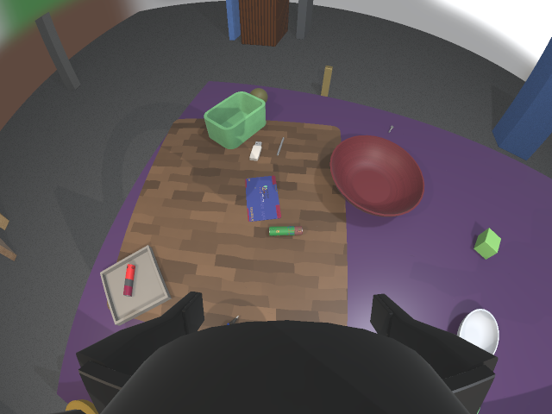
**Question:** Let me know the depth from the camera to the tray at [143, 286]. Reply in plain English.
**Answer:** Estimated at 34.2cm.

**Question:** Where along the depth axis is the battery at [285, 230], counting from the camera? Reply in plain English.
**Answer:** That's 37.7cm.

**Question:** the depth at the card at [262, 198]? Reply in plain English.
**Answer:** 42.1cm.

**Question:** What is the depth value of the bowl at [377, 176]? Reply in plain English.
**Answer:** It's roughly 44.1cm from the lens.

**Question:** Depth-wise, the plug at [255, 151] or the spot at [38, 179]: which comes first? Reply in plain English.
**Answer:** Looks like the plug at [255, 151].

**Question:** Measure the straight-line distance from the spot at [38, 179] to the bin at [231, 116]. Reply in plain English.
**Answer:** They're about 213.9cm apart.

